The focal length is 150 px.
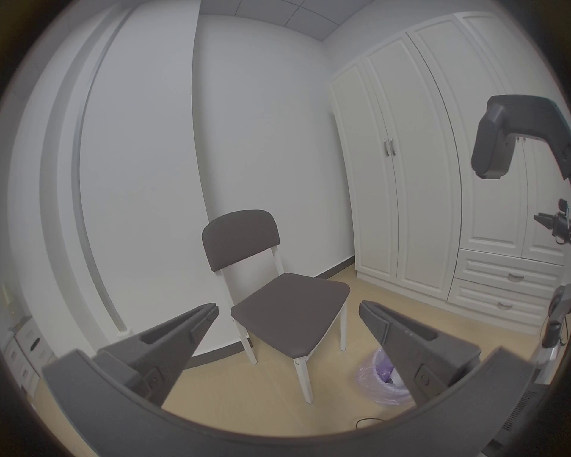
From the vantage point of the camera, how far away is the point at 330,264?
4.684ft

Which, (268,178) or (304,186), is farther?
(304,186)

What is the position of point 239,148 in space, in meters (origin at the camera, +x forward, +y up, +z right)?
(0.938, 0.544, -0.305)

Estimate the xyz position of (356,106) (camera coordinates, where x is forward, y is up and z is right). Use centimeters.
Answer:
(85.2, 88.7, 51.4)

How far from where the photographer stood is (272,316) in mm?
503

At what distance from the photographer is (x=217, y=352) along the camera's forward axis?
27.61 inches

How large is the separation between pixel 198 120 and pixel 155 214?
0.683m

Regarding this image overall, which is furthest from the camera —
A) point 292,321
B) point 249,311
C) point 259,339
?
point 259,339

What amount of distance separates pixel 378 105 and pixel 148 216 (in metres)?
1.422

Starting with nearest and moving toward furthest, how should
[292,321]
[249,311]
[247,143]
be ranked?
[292,321] < [249,311] < [247,143]

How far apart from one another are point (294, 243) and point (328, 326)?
810mm

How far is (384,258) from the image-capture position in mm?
1030

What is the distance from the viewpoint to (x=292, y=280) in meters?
0.720

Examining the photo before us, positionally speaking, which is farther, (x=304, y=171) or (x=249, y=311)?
(x=304, y=171)

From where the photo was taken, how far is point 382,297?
39.05 inches

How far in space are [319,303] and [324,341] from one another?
1.510 ft

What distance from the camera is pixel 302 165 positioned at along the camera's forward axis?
3.875 feet

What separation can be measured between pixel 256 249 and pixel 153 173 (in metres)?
0.581

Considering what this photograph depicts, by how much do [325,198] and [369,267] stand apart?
2.298 ft

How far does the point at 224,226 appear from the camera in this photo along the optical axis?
59.1 cm

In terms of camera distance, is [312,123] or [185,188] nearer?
[185,188]

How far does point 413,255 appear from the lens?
2.706 feet

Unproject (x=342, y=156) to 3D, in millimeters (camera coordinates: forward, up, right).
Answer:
(1391, 733, 570)
